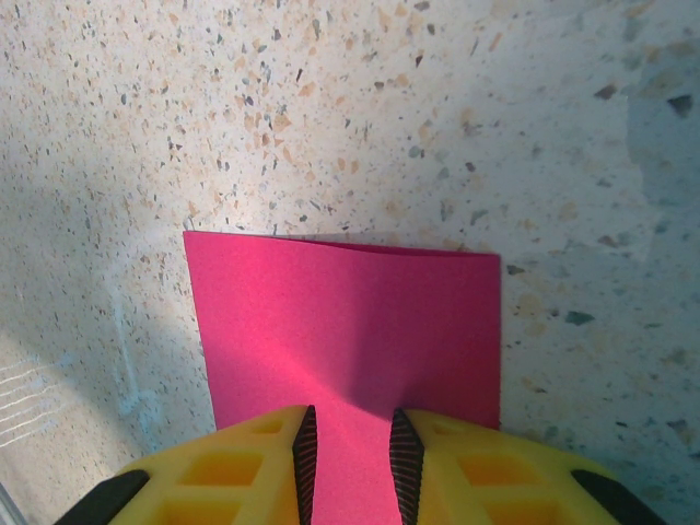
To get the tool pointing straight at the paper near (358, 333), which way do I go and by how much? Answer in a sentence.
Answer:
To face the paper head-on, the hand should translate 0 centimetres right and 2 centimetres up.
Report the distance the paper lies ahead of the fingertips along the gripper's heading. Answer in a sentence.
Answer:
The axial distance from the jaws to the paper is 1 centimetre.
